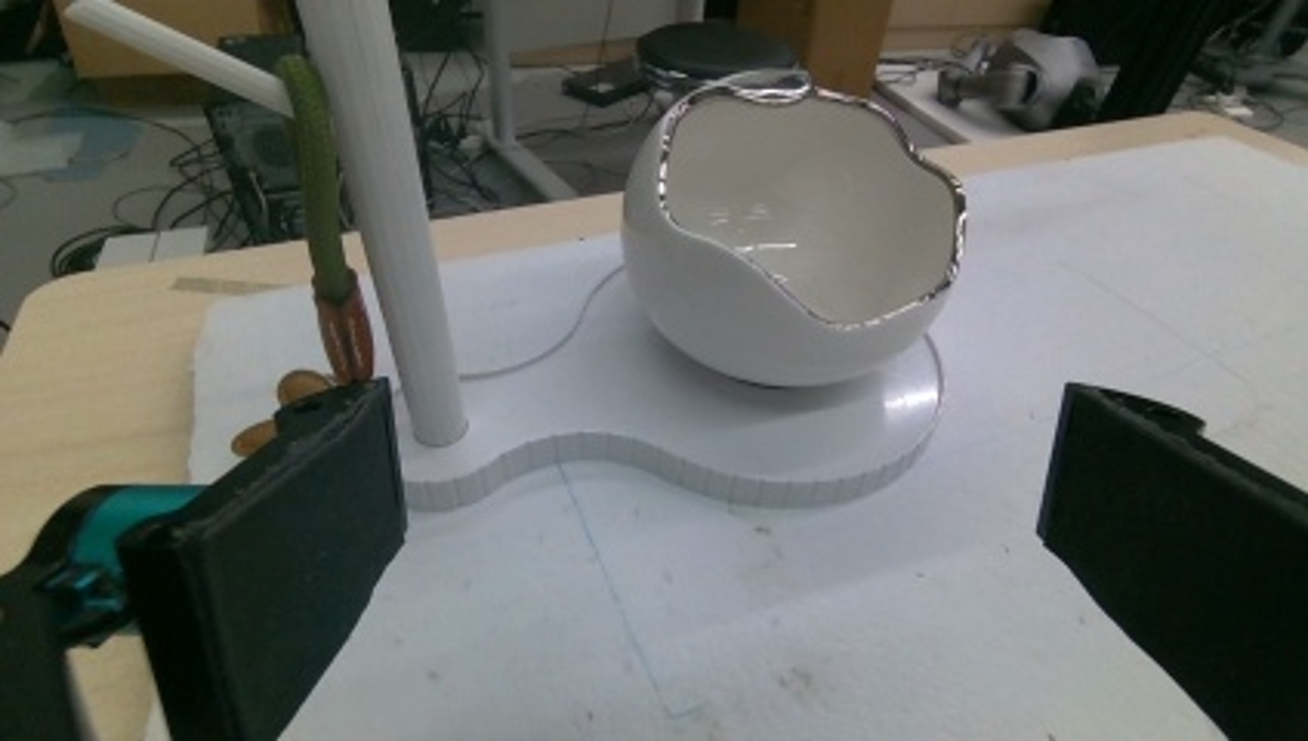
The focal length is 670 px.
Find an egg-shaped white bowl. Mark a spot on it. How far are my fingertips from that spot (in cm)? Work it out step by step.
Where the fingertips would meet: pixel (711, 415), depth ≈ 11.4 cm
Egg-shaped white bowl: pixel (791, 214), depth ≈ 31.7 cm
Forward = object depth − fingertip depth = 31.7 − 11.4 = 20.3 cm
Right of the fingertips ≈ 5.5 cm
Down from the fingertips ≈ -8.1 cm
Straight-line distance = √(forward² + right² + down²) = √(20.3² + 5.5² + (-8.1)²) = 22.5 cm
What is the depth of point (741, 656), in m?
0.214
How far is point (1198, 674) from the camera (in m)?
0.070
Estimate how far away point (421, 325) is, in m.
0.218
